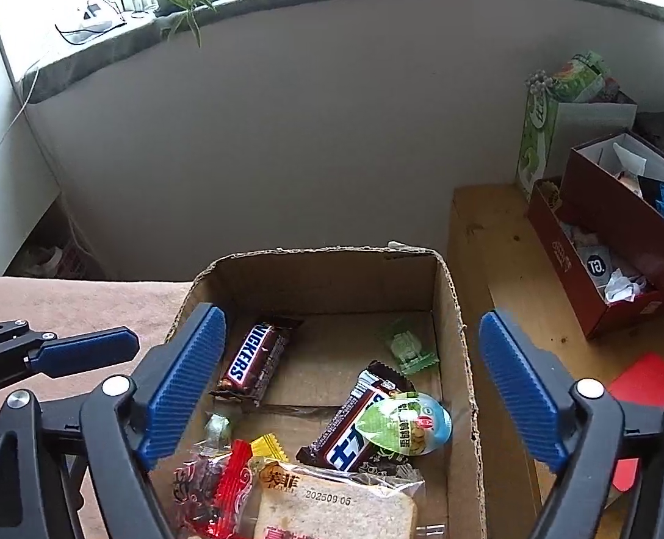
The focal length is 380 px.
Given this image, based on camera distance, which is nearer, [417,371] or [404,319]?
[417,371]

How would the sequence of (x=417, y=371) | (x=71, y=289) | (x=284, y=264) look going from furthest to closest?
1. (x=71, y=289)
2. (x=284, y=264)
3. (x=417, y=371)

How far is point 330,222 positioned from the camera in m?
0.836

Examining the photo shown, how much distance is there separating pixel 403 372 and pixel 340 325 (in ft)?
0.216

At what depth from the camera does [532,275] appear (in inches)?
22.76

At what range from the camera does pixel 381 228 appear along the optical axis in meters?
0.850

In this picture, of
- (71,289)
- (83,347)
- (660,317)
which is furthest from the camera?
(660,317)

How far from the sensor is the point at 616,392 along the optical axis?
0.388 meters

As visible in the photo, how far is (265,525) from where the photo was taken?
0.511 feet

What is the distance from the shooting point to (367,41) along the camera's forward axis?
53.9cm

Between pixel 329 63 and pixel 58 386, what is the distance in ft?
1.988

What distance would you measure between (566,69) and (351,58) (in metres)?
0.386

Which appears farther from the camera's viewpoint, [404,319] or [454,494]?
[404,319]

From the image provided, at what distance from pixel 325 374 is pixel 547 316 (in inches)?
17.01

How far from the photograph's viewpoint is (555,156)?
56.6 cm

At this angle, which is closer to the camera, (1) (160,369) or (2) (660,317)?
(1) (160,369)

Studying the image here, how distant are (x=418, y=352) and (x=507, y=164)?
629 mm

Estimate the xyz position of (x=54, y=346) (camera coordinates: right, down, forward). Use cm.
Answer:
(-13.2, 4.3, 14.2)

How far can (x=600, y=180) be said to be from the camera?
45.0 centimetres

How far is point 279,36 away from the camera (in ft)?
1.750

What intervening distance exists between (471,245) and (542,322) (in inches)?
8.20

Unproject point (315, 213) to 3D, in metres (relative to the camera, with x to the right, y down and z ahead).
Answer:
(-0.037, -0.121, 0.815)

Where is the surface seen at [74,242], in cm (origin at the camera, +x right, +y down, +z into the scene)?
(-71.9, -4.4, 87.4)
